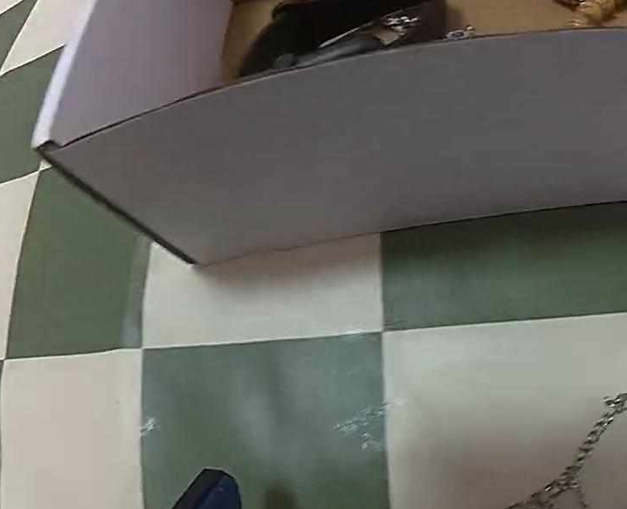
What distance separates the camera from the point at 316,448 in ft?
0.422

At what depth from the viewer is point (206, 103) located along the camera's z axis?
0.090m

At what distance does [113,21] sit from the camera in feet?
0.399

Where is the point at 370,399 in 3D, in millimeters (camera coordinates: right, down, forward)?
(14, 36, 129)

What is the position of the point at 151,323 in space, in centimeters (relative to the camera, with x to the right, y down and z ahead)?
(-5.1, 2.0, 15.8)

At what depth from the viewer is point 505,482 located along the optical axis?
4.35 inches

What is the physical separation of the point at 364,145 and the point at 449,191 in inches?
1.18

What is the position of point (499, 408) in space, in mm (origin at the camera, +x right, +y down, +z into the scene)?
(44, 37, 118)

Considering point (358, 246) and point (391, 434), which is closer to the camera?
point (391, 434)

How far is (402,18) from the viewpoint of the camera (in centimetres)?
16.7

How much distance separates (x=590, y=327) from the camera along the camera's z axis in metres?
0.117

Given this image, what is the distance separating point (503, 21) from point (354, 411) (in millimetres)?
134

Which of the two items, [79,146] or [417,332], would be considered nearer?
[79,146]

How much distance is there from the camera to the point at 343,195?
125 mm

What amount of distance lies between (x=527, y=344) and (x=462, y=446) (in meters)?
0.030

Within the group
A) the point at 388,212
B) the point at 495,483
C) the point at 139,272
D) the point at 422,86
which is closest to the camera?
the point at 422,86

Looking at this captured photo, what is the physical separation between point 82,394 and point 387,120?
13.0cm

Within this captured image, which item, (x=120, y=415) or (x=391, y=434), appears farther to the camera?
(x=120, y=415)

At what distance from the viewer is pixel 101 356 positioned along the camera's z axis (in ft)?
0.528

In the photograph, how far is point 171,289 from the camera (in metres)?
0.160

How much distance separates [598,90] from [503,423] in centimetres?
8.0

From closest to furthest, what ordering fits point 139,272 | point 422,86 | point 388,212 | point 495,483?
point 422,86
point 495,483
point 388,212
point 139,272

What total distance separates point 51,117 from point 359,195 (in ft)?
0.241
